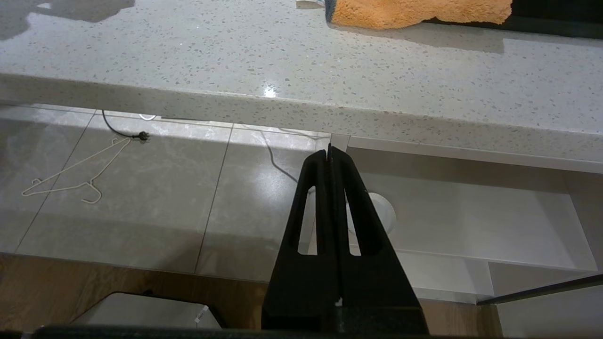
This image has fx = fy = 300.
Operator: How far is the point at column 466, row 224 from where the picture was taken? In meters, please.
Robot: 0.585 meters.
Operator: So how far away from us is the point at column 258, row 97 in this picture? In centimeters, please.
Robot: 25.9 centimeters.
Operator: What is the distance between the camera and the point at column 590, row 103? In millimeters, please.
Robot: 266 millimeters.
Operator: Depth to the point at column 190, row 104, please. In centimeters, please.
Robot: 27.0 centimeters.
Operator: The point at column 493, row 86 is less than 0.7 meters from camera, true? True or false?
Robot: True.
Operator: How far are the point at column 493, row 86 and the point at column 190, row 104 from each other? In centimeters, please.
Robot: 27.7 centimeters.
